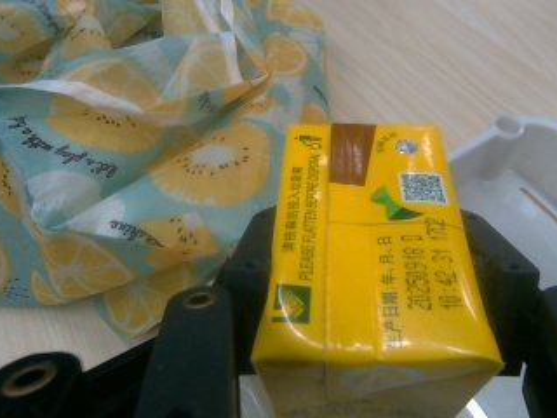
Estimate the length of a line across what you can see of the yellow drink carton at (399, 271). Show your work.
Physical size ~ 4.1 cm
Opposite edges: (272, 269), (472, 273)
Size in pixels = sqrt((472 - 272)**2 + (273 - 269)**2) = 200 px
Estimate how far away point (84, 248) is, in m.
0.137
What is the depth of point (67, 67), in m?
0.150
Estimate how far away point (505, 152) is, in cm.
20.0
